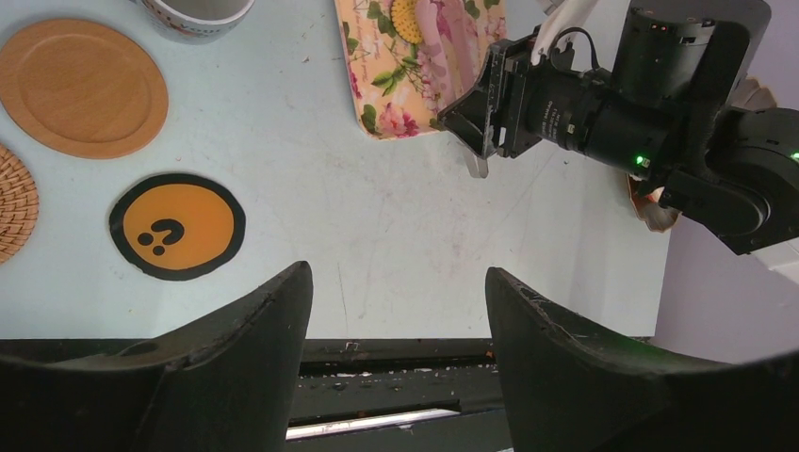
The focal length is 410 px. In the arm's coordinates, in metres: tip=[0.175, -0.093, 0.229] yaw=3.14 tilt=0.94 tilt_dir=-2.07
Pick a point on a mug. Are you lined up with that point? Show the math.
Mug: pixel (192, 21)
Going straight down, the gripper lands at: (249, 227)
Error right in the picture ≈ -0.047 m
Error up in the picture ≈ 0.127 m
Picture right, in the arm's axes = (cos(yaw), sin(yaw)) = (cos(3.14), sin(3.14)) = (-1.000, 0.002)
Picture up, in the arm's axes = (-sin(yaw), cos(yaw)) = (-0.002, -1.000)
Move = error right * picture right + error up * picture up = -0.047 * (-1.000, 0.002) + 0.127 * (-0.002, -1.000) = (0.047, -0.127) m
Goal = tip + move = (0.175, -0.093) + (0.047, -0.127) = (0.222, -0.220) m
Length of the move = sqrt(0.047^2 + (-0.127)^2) = 0.135 m
Lined up (within 0.02 m)? 0.135 >= 0.02, so no
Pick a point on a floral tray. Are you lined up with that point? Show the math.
Floral tray: pixel (400, 99)
Going straight down, the gripper lands at: (249, 227)
Error right in the picture ≈ 0.149 m
Error up in the picture ≈ 0.121 m
Picture right, in the arm's axes = (cos(yaw), sin(yaw)) = (cos(3.14), sin(3.14)) = (-1.000, 0.002)
Picture up, in the arm's axes = (-sin(yaw), cos(yaw)) = (-0.002, -1.000)
Move = error right * picture right + error up * picture up = 0.149 * (-1.000, 0.002) + 0.121 * (-0.002, -1.000) = (-0.149, -0.121) m
Goal = tip + move = (0.175, -0.093) + (-0.149, -0.121) = (0.026, -0.214) m
Length of the move = sqrt((-0.149)^2 + (-0.121)^2) = 0.192 m
Lined up (within 0.02 m)? 0.192 >= 0.02, so no
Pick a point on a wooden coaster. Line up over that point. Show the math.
Wooden coaster: pixel (84, 98)
Going straight down, the gripper lands at: (249, 227)
Error right in the picture ≈ -0.105 m
Error up in the picture ≈ 0.092 m
Picture right, in the arm's axes = (cos(yaw), sin(yaw)) = (cos(3.14), sin(3.14)) = (-1.000, 0.002)
Picture up, in the arm's axes = (-sin(yaw), cos(yaw)) = (-0.002, -1.000)
Move = error right * picture right + error up * picture up = -0.105 * (-1.000, 0.002) + 0.092 * (-0.002, -1.000) = (0.105, -0.092) m
Goal = tip + move = (0.175, -0.093) + (0.105, -0.092) = (0.280, -0.185) m
Length of the move = sqrt(0.105^2 + (-0.092)^2) = 0.140 m
Already lined up (within 0.02 m)? 0.140 >= 0.02, so no
